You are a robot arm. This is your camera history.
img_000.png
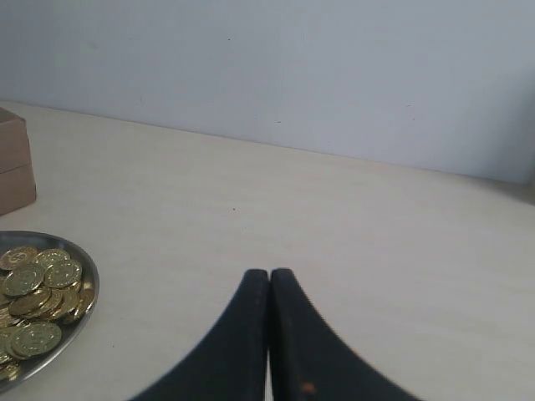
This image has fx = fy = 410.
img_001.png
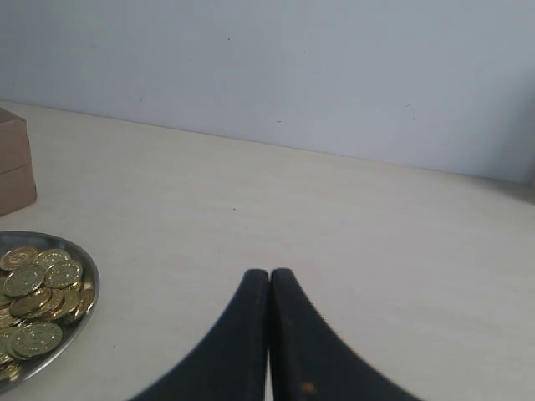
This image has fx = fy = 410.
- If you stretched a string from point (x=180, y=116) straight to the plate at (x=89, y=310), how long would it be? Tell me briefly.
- Around 0.423 metres, point to point.
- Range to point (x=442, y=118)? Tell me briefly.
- Close to 0.608 metres.
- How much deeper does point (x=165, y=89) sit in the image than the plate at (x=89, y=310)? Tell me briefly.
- 0.340 metres.
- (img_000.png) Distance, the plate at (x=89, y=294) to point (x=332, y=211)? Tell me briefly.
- approx 0.302 metres
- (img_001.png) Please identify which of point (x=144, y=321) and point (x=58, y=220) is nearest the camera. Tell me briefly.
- Looks like point (x=144, y=321).
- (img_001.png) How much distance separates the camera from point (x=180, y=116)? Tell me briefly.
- Depth: 0.703 metres.
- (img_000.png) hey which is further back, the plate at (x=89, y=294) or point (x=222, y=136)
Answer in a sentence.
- Point (x=222, y=136) is the farther one.
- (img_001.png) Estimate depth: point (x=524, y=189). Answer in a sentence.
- Its depth is about 0.639 metres.
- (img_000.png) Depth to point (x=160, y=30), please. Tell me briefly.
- 0.633 metres from the camera.
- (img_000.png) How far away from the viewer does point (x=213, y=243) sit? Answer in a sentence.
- It's about 0.455 metres away.
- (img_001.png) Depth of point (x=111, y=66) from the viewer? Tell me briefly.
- 0.682 metres.
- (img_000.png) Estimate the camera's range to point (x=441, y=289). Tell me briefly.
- 0.422 metres from the camera.
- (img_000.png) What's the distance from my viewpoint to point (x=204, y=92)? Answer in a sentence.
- The depth is 0.670 metres.
